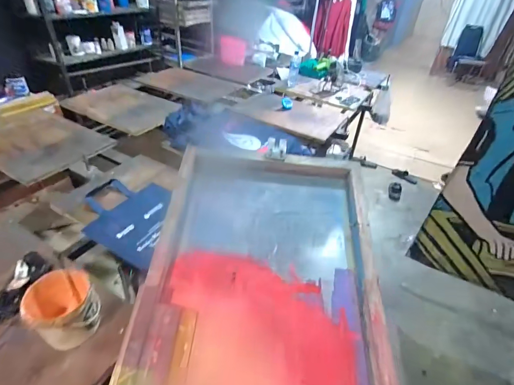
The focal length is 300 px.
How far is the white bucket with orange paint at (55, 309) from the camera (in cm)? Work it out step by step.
Edge pixels: (60, 268), (60, 350)
True size ≈ 17.7 cm
Apparent size = 350 − 268 = 82 px
Distance = focal length × true size / apparent size = 300 × 17.7 / 82 = 64.8 cm
